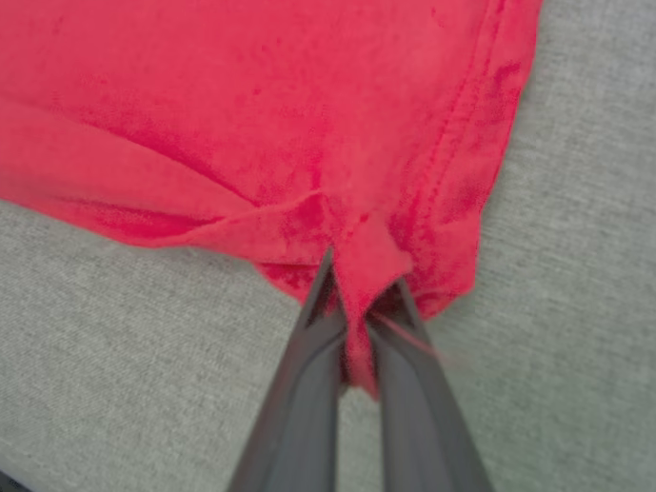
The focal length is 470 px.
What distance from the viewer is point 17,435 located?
0.145 meters

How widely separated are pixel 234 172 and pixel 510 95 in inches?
3.23

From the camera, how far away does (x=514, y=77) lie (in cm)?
12.8

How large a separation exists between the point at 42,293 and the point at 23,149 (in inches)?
1.77

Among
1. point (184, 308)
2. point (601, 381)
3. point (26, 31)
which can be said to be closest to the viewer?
point (601, 381)

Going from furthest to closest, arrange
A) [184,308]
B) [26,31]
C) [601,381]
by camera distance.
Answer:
[26,31] → [184,308] → [601,381]

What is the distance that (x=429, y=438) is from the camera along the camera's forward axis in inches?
2.47

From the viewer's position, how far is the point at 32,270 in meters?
0.148

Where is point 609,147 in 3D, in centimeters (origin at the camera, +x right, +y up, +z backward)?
(7.8, 2.8, -12.5)

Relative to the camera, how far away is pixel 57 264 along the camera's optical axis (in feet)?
0.481

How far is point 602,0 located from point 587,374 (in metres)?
0.111

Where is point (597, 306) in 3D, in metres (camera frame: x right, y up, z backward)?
(0.070, -0.016, -0.117)

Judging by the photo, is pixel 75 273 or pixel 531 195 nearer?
pixel 531 195

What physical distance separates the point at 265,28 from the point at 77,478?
0.482ft

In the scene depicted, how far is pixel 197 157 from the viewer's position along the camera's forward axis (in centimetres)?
14.0

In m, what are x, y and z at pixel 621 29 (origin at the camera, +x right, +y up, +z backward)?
(0.088, 0.065, -0.131)

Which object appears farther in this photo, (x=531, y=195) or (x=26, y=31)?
(x=26, y=31)

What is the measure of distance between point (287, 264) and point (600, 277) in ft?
0.272

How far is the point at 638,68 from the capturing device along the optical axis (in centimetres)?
12.8

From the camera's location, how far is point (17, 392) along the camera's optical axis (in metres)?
0.146

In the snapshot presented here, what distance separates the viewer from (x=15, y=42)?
0.160 meters

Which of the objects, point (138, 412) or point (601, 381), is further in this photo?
point (138, 412)

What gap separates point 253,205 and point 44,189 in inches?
2.69
